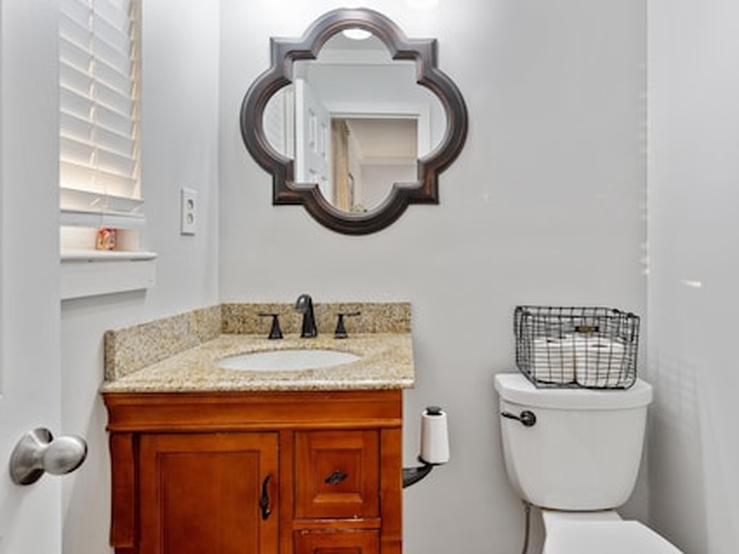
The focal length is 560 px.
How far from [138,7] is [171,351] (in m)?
0.82

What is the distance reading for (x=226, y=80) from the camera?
185cm

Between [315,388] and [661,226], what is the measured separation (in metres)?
1.18

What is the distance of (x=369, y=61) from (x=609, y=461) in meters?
1.42

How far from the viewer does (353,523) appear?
1182mm

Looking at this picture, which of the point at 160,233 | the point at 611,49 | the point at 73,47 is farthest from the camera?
the point at 611,49

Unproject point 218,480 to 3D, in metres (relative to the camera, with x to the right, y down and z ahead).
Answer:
(-0.30, 0.41, 1.20)

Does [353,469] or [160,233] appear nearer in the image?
[353,469]

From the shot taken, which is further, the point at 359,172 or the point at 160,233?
the point at 359,172

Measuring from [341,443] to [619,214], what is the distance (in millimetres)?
1180

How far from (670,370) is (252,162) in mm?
1450

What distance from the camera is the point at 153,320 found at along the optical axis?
143cm

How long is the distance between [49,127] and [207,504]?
0.81 meters

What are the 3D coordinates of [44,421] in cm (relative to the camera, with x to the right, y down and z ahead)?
(-38, 17, 72)

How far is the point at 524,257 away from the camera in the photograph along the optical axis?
1794 mm

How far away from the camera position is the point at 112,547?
3.94ft

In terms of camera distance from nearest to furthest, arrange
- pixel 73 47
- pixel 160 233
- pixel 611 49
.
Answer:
pixel 73 47
pixel 160 233
pixel 611 49

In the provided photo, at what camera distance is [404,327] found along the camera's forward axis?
1.82 metres

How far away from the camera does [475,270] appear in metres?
1.81

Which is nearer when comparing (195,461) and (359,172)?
(195,461)

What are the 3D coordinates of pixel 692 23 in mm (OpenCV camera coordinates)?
(885, -695, 1445)

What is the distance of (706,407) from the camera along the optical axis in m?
1.41

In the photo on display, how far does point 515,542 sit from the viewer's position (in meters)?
1.82
